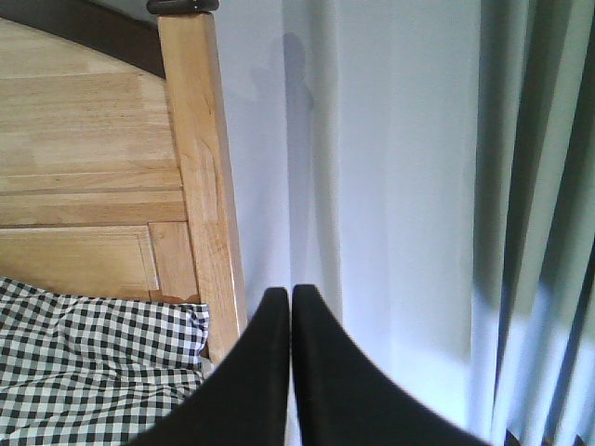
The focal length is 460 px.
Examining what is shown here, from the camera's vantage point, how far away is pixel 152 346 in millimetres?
697

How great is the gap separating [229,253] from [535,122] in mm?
559

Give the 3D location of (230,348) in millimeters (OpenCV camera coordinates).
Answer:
(-93, 239, 752)

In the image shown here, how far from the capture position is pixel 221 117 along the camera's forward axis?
0.655m

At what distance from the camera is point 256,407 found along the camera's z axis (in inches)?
2.65

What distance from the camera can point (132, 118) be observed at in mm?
641

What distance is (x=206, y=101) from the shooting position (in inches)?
24.16

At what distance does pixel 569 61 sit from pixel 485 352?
22.05 inches

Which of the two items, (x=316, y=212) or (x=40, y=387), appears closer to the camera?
(x=40, y=387)

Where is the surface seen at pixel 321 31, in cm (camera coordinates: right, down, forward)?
(4.8, -24.5, 66.3)

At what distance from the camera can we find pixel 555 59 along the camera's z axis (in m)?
0.734

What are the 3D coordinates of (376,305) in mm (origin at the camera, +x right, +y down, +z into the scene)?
(152, 177, 794)

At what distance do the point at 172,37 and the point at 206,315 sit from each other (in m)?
0.413

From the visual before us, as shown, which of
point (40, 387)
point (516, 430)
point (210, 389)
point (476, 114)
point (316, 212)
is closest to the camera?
point (210, 389)

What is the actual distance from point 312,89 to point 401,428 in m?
0.683

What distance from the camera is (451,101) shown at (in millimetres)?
702

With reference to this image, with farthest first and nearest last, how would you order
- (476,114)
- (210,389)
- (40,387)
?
(476,114) → (40,387) → (210,389)

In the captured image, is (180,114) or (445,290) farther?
(445,290)

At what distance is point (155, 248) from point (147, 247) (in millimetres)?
13

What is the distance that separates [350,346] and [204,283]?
649mm

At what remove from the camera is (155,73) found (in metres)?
0.614

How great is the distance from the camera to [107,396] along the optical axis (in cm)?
61.7

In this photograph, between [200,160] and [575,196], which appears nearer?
[200,160]
